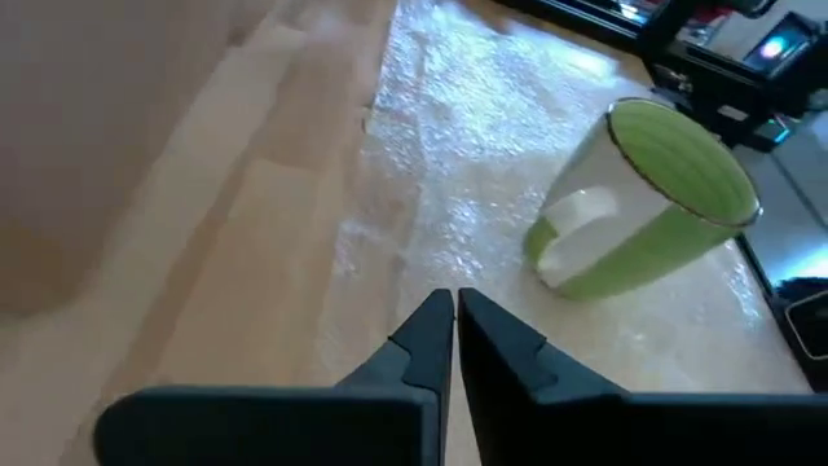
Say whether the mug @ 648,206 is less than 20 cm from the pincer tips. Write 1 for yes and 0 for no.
1

